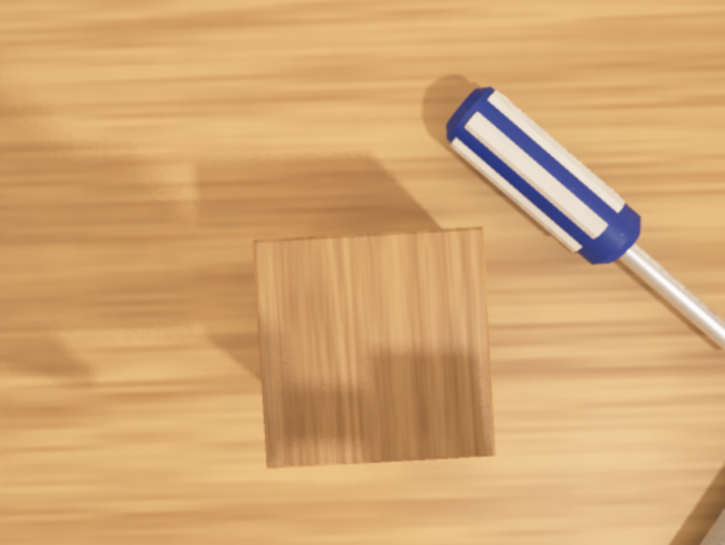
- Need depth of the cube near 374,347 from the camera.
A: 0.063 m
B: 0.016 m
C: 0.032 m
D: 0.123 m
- D: 0.123 m
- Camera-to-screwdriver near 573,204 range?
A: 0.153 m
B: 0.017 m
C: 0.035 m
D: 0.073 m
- A: 0.153 m
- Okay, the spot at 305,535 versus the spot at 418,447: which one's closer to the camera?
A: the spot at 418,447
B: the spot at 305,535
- A: the spot at 418,447
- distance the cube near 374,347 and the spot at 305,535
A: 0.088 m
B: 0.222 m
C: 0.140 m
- A: 0.088 m
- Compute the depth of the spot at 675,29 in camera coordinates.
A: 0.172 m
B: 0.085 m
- A: 0.172 m
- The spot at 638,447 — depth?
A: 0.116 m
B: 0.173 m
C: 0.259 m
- B: 0.173 m
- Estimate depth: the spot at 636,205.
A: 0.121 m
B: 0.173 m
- B: 0.173 m
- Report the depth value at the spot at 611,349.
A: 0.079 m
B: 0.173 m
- B: 0.173 m
